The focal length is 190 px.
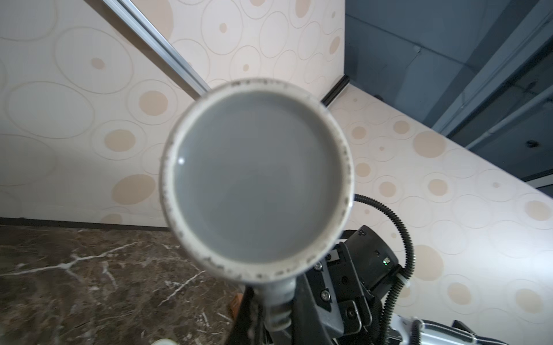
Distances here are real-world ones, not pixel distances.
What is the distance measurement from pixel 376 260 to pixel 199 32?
1.649ft

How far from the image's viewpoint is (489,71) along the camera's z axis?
6.156ft

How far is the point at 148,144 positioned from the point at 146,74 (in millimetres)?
165

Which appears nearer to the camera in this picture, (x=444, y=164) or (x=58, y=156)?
(x=58, y=156)

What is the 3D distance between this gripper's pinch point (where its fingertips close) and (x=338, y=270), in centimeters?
10.9

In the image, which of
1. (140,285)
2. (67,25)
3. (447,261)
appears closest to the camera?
(67,25)

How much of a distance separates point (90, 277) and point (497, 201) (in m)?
1.13

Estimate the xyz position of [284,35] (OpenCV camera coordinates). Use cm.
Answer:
(2.9, -36.8, 55.3)

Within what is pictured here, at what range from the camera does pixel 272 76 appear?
61.7cm

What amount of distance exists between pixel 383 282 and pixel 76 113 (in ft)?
1.86

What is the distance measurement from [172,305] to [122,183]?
0.32 meters

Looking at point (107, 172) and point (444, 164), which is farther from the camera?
point (444, 164)

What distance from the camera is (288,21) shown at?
1.747ft

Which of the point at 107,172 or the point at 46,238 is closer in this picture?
the point at 46,238

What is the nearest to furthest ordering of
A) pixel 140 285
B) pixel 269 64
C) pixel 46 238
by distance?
1. pixel 46 238
2. pixel 140 285
3. pixel 269 64

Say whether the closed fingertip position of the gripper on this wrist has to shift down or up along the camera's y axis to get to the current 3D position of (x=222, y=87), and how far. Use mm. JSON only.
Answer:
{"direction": "up", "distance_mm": 77}

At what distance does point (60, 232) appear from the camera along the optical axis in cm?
41.0

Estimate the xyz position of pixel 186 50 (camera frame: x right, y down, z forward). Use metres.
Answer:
(-0.187, -0.246, 0.413)

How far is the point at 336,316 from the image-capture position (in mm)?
150

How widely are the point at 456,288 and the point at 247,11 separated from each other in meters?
0.95

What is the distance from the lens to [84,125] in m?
0.38

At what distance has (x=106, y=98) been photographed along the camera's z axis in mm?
377

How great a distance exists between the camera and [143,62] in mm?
381

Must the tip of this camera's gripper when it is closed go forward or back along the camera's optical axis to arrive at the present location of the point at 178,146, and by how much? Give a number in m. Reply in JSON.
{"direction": "back", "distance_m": 0.032}

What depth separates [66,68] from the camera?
319 millimetres

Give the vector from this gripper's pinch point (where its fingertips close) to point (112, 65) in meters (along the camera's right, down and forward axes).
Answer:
(-0.296, -0.236, 0.259)

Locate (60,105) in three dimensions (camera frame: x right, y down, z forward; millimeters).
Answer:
(-379, -111, 341)
